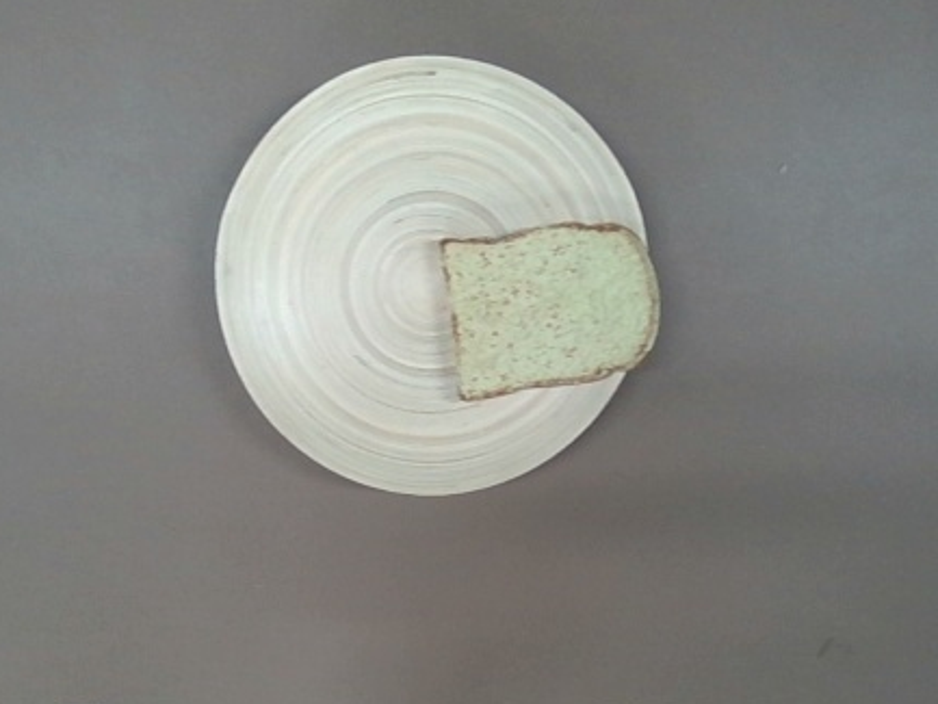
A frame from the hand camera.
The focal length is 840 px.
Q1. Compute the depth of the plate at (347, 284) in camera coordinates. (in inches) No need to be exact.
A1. Roughly 24 inches

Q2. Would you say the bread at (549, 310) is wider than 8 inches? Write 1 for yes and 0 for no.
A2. 0

